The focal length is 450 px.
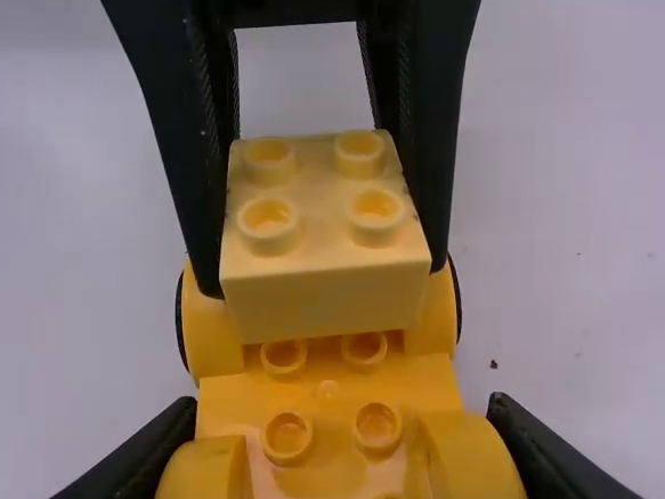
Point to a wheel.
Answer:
(457, 308)

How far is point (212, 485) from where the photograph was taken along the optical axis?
6.6 cm

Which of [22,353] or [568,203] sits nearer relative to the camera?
[22,353]

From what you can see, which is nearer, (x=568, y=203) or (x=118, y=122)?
(x=568, y=203)

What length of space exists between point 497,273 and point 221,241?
0.290ft

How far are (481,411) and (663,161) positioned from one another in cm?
12.1

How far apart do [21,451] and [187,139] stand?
0.293 ft

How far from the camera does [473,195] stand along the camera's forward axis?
151mm

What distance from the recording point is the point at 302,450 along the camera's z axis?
0.249 feet

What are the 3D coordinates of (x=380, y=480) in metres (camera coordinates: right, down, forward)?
(0.008, 0.039, 0.075)

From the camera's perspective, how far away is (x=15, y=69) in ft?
0.744

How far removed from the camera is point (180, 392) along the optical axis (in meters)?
0.112

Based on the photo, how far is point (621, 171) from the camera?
0.155m

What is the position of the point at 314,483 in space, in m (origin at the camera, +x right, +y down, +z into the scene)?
(-0.003, 0.040, 0.076)

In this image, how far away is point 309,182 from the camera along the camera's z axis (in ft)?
0.262

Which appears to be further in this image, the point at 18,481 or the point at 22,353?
the point at 22,353

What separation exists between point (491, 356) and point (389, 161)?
0.061 m

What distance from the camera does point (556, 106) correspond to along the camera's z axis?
183 millimetres
